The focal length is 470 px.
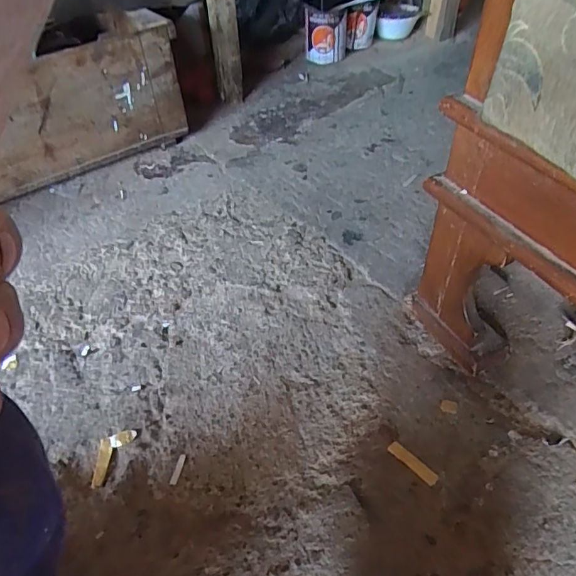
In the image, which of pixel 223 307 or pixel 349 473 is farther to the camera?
pixel 223 307

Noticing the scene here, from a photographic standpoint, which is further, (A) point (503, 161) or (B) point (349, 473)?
(B) point (349, 473)

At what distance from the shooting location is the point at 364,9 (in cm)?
127.0

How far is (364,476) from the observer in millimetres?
506

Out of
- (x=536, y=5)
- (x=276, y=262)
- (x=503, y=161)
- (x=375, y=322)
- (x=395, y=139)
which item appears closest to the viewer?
(x=536, y=5)

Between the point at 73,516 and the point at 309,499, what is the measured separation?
25.3cm

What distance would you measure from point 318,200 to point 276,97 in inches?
15.74

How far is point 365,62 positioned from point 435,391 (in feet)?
3.344

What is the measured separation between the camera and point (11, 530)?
191 millimetres

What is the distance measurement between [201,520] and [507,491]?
0.325 metres

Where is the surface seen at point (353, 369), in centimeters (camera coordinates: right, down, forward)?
(8.6, 10.6, 60.9)

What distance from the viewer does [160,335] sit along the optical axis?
669 millimetres

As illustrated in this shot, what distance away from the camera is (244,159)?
3.143 ft

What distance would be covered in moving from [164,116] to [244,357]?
22.27 inches

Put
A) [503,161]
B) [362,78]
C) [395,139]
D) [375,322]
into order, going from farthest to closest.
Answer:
[362,78]
[395,139]
[375,322]
[503,161]

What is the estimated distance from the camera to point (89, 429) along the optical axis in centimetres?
56.5

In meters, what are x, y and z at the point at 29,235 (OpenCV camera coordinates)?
(-0.438, -0.087, 0.816)

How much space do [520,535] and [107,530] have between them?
420 mm

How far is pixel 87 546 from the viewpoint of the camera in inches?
18.66

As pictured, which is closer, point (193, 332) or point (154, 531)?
point (154, 531)

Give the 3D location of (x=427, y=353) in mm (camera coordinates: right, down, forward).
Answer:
(185, 89, 622)

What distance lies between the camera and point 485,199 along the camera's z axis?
0.495 m

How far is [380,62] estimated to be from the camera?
1291 mm
